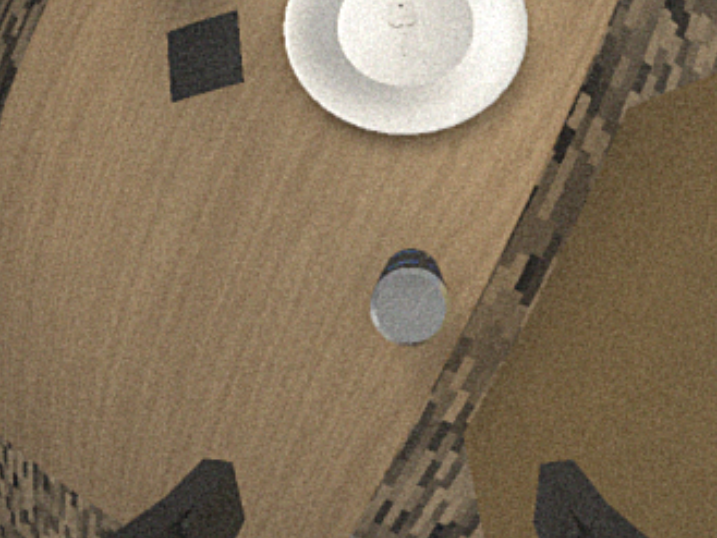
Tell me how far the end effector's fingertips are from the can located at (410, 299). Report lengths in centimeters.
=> Right now, the can located at (410, 299) is 19.7 cm from the gripper tips.
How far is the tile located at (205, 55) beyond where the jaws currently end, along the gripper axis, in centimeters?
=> Moving straight along its axis, the tool tip reaches the level of the tile located at (205, 55) after 32.3 cm.
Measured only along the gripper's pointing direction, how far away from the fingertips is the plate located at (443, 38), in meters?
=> Projected onto the approach axis, the distance from the fingertips to the plate located at (443, 38) comes to 0.325 m.
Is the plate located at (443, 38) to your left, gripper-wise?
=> No
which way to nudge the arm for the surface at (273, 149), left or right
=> Horizontally, the surface at (273, 149) is offset from the gripper to the left.
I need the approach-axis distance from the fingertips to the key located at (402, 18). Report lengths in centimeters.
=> Depth-wise, along the approach, the key located at (402, 18) lies in front of the fingers by 32.1 cm.
